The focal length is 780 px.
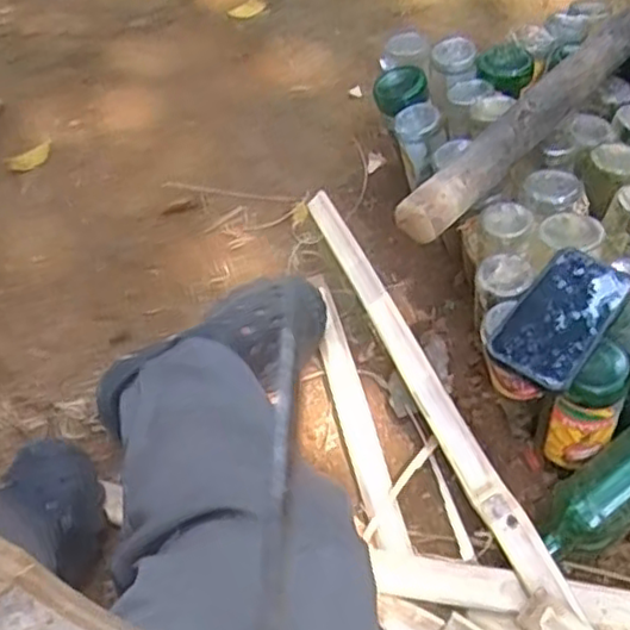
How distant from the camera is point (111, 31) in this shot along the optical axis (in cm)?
132.1

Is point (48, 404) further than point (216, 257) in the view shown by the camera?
No

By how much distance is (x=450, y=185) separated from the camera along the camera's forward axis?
77.4cm

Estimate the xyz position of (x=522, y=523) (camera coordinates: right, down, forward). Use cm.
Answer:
(20.3, 20.4, 77.9)

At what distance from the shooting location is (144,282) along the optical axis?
103.1 centimetres

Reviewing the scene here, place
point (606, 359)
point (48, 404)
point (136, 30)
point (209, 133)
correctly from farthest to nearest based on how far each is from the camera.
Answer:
1. point (136, 30)
2. point (209, 133)
3. point (48, 404)
4. point (606, 359)

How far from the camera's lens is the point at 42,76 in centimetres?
124.1

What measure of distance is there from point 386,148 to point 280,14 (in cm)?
39.5

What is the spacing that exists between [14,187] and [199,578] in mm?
866

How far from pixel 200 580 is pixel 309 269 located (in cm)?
62.0

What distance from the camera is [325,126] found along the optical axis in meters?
1.204

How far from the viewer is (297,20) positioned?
1351mm

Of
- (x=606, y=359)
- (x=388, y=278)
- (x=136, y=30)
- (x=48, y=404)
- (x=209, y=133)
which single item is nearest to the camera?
(x=606, y=359)

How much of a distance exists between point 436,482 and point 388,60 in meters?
0.513

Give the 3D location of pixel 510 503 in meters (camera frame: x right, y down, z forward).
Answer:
(0.194, 0.187, 0.788)

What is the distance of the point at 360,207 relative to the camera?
1086mm

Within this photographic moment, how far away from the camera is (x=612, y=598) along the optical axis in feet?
2.510

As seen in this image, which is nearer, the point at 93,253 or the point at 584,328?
the point at 584,328

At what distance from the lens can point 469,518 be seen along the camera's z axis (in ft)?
2.684

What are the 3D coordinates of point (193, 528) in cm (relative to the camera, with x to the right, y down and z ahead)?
(-7.4, 13.0, 48.4)

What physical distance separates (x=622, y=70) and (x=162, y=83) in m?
0.706

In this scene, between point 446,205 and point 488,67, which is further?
point 488,67

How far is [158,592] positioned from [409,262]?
66.5 cm
